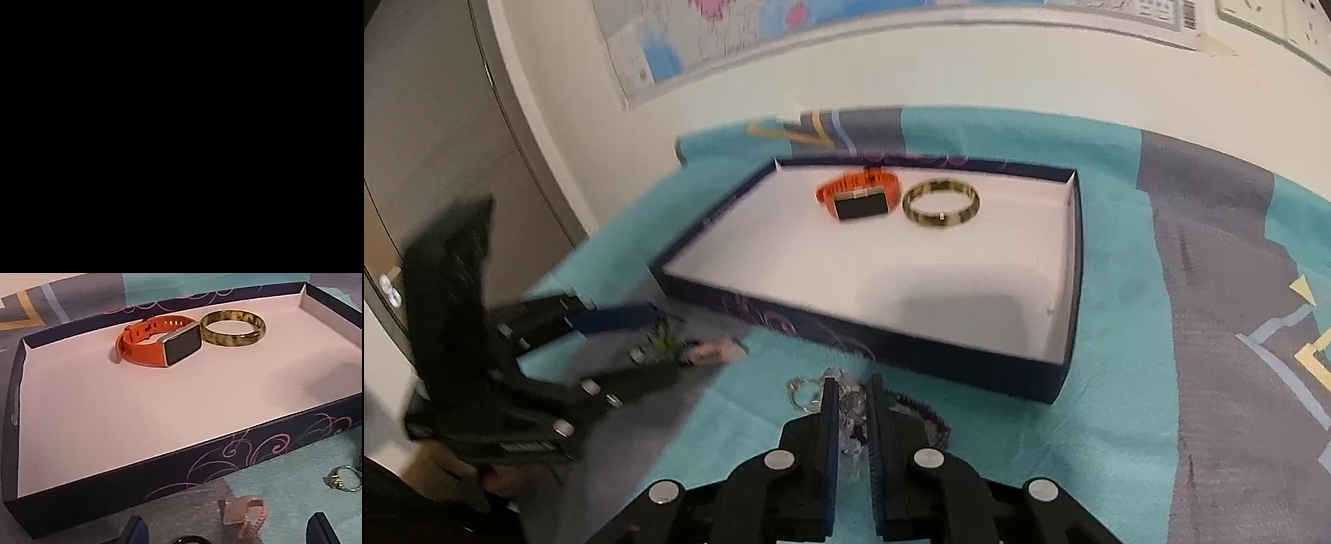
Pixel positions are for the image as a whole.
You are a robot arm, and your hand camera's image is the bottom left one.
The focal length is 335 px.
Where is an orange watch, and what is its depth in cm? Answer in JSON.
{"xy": [157, 344], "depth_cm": 24.0}
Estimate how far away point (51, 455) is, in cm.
18.7
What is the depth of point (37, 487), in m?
0.169
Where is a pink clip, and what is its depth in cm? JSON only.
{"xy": [245, 513], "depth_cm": 16.2}
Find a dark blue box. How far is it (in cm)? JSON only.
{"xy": [169, 476], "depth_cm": 16.1}
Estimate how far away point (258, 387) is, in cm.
23.9
